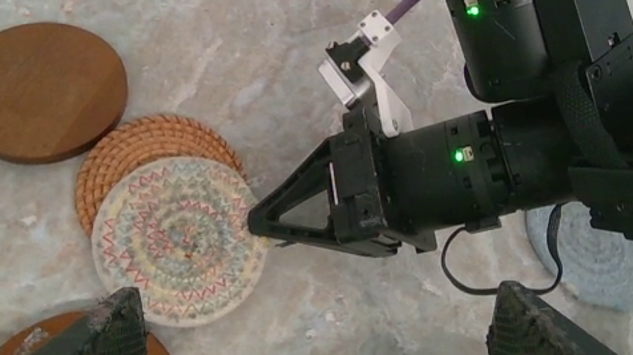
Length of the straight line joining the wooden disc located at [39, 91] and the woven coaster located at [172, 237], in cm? Roughly 13.7 centimetres
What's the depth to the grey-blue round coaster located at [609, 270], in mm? Roughly 384 millimetres
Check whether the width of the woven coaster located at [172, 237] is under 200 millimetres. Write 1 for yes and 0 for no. 1
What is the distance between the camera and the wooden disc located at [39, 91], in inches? Roughly 13.6 inches
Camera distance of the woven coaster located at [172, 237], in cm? Roughly 31.6 centimetres
